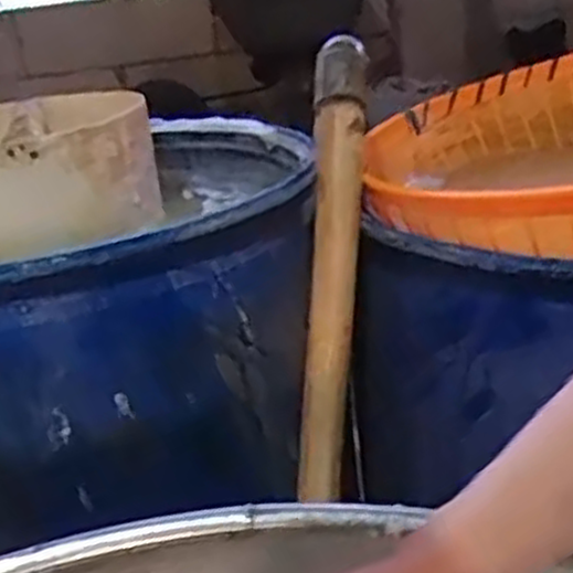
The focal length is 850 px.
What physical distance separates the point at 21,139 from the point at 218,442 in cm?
32.8

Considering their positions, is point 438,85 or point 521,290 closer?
point 521,290

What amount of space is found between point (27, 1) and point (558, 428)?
2558 millimetres

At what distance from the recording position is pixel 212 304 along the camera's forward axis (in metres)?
0.729

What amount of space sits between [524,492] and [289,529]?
0.167 metres

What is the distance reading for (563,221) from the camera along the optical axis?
66.7 centimetres

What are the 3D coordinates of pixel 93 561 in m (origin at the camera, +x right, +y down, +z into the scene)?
(-0.119, 0.170, 0.525)

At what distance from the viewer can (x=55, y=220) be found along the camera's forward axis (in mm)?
848

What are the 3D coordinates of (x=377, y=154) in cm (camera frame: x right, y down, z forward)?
(11.0, -16.0, 104.1)

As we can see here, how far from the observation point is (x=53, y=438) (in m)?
0.701

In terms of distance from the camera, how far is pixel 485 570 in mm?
402

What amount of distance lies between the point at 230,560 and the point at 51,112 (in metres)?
0.663

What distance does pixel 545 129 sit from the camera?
1.107 meters

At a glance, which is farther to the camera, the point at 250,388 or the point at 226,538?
the point at 250,388

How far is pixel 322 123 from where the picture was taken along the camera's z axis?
83.3 centimetres

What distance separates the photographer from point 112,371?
701mm

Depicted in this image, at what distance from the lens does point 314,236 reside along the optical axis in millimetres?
833

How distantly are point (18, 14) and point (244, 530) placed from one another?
2.324m

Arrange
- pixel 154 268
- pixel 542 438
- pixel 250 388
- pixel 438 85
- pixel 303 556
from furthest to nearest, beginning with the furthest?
pixel 438 85, pixel 250 388, pixel 154 268, pixel 303 556, pixel 542 438

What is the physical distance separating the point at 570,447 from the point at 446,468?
378 mm

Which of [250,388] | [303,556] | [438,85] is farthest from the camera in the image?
[438,85]

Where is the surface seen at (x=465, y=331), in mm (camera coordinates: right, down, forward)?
(157, 40, 744)

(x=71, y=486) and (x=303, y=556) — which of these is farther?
(x=71, y=486)
